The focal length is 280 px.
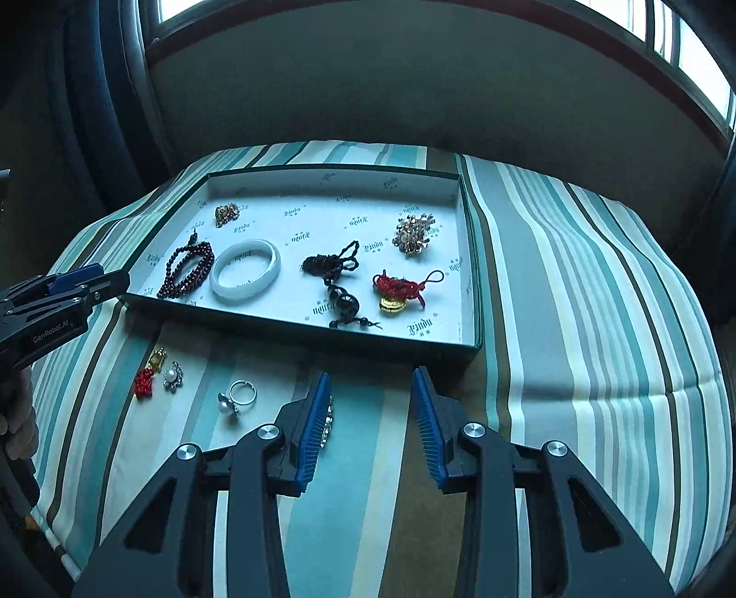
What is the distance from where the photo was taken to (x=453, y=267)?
236 millimetres

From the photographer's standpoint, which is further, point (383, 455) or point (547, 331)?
point (547, 331)

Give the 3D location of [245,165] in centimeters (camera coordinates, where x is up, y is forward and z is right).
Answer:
(25.9, 42.8, -22.8)

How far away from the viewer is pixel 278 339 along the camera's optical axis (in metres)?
0.19

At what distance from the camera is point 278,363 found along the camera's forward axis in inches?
7.37

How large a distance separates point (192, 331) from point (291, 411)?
0.558 feet

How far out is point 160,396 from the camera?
0.17m

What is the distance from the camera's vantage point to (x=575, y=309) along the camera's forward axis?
0.21 meters

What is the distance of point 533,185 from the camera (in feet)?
1.24

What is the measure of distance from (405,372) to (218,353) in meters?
0.14

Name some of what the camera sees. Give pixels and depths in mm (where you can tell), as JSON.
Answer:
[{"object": "black knot pendant", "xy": [334, 272], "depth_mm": 224}, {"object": "white-lined tray", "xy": [295, 329], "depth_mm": 169}, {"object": "pearl ring", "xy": [237, 398]}, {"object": "pearl stud", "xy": [173, 377], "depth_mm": 171}, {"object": "red-and-gold charm", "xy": [150, 373], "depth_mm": 173}, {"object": "red knot charm", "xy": [400, 290], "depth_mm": 205}]

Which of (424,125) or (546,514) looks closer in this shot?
(546,514)

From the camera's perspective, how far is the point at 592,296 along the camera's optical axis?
21.6 centimetres

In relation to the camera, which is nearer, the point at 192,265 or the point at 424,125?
the point at 192,265

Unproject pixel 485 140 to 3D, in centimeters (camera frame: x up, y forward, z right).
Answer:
(43.5, 59.5, 29.6)

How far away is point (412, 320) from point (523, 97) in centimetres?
67.5

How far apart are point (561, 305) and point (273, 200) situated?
331 millimetres

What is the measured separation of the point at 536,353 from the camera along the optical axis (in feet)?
0.60
